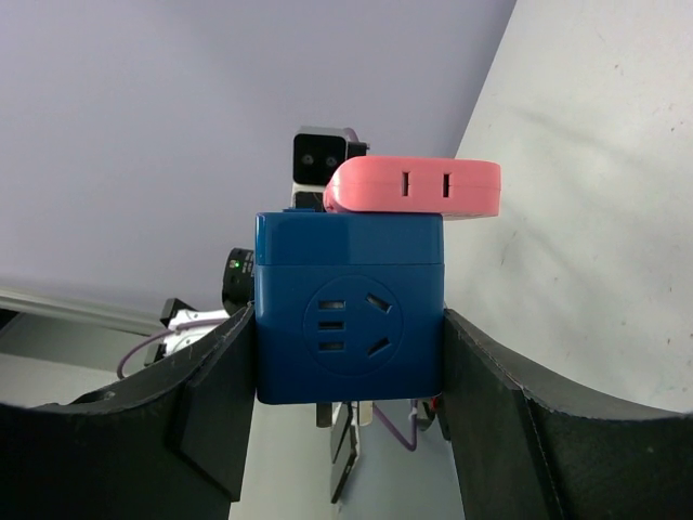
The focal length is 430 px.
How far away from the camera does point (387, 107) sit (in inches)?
26.11

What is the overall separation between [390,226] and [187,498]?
0.084 meters

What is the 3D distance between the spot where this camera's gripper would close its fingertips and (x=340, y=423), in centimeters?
86.8

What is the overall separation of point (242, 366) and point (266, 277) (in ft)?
0.085

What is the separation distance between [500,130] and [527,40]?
111 millimetres

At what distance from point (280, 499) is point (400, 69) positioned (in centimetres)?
245.2

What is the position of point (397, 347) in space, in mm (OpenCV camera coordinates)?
(13, 24, 130)

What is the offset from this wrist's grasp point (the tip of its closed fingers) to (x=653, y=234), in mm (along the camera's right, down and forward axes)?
(206, -40, 139)

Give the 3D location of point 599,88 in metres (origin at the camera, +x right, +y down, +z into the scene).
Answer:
(0.217, -0.159, 0.375)

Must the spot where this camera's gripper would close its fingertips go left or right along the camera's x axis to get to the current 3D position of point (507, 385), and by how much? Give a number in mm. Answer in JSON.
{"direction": "right", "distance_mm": 31}

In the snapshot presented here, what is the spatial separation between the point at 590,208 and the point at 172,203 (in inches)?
24.70

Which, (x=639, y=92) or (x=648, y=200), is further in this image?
(x=639, y=92)

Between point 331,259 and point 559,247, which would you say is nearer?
point 331,259

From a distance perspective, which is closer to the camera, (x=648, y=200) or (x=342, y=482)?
(x=648, y=200)

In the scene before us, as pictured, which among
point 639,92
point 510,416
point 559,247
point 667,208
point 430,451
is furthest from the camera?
point 430,451

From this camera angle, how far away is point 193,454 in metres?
0.083

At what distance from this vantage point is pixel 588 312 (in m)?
0.332

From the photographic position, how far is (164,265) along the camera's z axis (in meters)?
0.776

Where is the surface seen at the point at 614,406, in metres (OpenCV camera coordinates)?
(0.040, 0.022, 0.065)

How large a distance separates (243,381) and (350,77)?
0.610 meters

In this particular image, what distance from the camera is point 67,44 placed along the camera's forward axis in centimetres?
59.9

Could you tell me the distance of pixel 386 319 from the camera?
0.129 meters

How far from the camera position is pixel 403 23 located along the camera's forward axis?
0.609 meters

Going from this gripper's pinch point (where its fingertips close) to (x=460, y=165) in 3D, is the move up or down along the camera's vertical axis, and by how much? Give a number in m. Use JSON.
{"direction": "up", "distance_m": 0.048}

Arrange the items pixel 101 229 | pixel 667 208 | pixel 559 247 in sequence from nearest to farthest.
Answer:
pixel 667 208 → pixel 559 247 → pixel 101 229

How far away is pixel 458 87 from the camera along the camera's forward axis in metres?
0.654

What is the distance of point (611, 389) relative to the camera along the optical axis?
0.970 ft
